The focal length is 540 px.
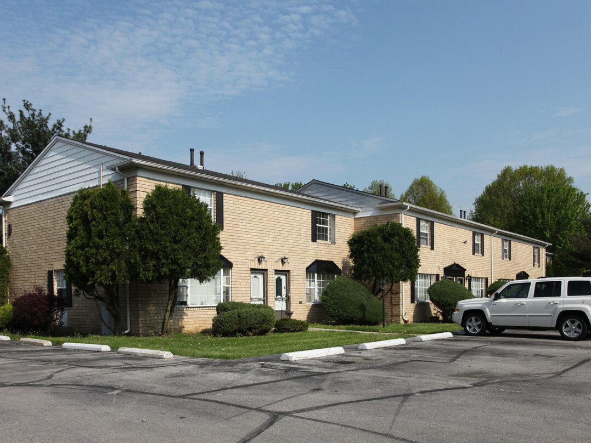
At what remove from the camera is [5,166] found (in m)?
31.2

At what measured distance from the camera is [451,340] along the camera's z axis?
15935 mm

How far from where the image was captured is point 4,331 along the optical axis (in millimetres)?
18789

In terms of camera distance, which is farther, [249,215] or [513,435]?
[249,215]

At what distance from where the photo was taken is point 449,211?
6092cm

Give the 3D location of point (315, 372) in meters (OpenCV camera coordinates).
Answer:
(0.35, 2.71, 9.71)

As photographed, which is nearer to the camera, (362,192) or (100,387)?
(100,387)

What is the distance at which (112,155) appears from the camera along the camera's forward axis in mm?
17722

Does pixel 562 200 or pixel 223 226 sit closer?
pixel 223 226

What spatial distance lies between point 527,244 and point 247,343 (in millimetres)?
33735

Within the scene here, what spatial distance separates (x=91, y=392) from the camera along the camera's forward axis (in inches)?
302

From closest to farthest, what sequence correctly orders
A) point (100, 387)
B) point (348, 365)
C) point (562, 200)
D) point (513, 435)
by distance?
point (513, 435) → point (100, 387) → point (348, 365) → point (562, 200)

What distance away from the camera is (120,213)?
15889 millimetres

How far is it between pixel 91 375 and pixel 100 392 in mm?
1642

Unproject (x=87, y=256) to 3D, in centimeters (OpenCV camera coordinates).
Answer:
(-602, 102, 1547)

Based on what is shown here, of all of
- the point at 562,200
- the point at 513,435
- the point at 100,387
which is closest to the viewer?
the point at 513,435

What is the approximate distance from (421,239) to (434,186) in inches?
1390

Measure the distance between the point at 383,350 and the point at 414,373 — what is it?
3.85 m

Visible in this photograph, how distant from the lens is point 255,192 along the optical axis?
20992mm

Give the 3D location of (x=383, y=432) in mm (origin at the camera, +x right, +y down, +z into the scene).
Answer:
(931, 2232, 5744)

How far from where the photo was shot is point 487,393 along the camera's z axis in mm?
7897

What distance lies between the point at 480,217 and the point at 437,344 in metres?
52.2

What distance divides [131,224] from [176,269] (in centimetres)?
190
